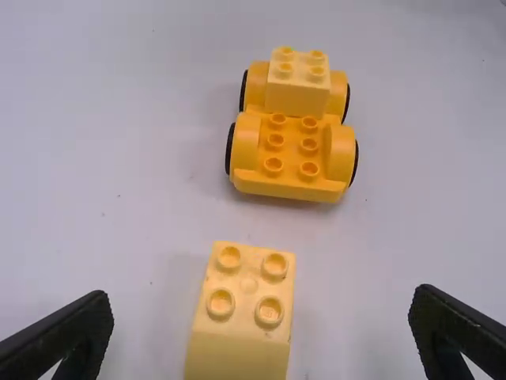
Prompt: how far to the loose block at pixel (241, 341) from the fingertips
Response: approx. 12 mm

